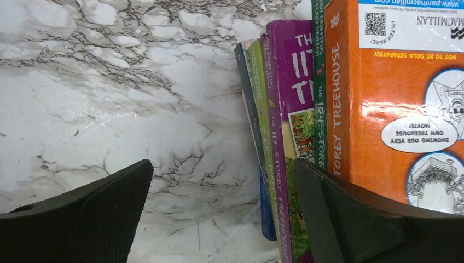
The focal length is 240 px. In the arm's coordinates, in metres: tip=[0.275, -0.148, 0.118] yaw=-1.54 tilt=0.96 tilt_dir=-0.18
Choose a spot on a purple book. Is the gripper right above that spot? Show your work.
Purple book: at (285, 38)
Where the gripper would land: (196, 157)
Gap right in the image ≈ 0.046 m
Gap up in the image ≈ 0.086 m
Image right, in the arm's axes = (cos(yaw), sin(yaw)) = (cos(-1.54), sin(-1.54)) = (0.031, -1.000)
Image up, in the arm's axes = (-sin(yaw), cos(yaw)) = (1.000, 0.031)
Move = gap right × image right + gap up × image up = 0.046 × (0.031, -1.000) + 0.086 × (1.000, 0.031) = (0.087, -0.043) m
Target = tip + move = (0.275, -0.148) + (0.087, -0.043) = (0.362, -0.191) m
Distance to move = √(0.087² + (-0.043)²) = 0.097 m
Lined up (within 0.02 m)? 0.097 ≥ 0.02, so no
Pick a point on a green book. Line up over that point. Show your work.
Green book: at (255, 50)
Where the gripper would land: (196, 157)
Gap right in the image ≈ 0.035 m
Gap up in the image ≈ 0.087 m
Image right, in the arm's axes = (cos(yaw), sin(yaw)) = (cos(-1.54), sin(-1.54)) = (0.031, -1.000)
Image up, in the arm's axes = (-sin(yaw), cos(yaw)) = (1.000, 0.031)
Move = gap right × image right + gap up × image up = 0.035 × (0.031, -1.000) + 0.087 × (1.000, 0.031) = (0.088, -0.032) m
Target = tip + move = (0.275, -0.148) + (0.088, -0.032) = (0.363, -0.180) m
Distance to move = √(0.088² + (-0.032)²) = 0.094 m
Lined up before the move (within 0.02 m)? 0.094 ≥ 0.02, so no
